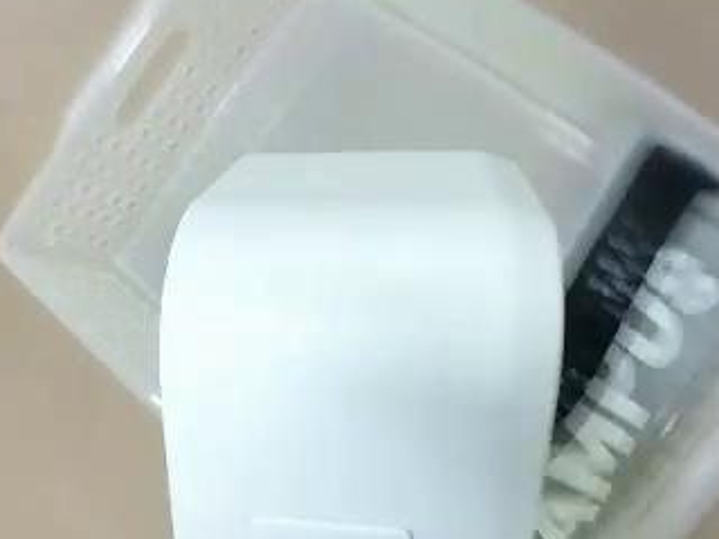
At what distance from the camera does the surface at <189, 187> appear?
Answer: About 16.0 inches.
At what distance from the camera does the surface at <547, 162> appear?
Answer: About 14.0 inches.
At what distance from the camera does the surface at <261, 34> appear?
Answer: About 15.7 inches.
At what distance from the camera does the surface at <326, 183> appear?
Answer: About 3.9 inches.
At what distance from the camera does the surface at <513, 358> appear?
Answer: About 3.4 inches.
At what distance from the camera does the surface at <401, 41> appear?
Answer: About 15.1 inches.
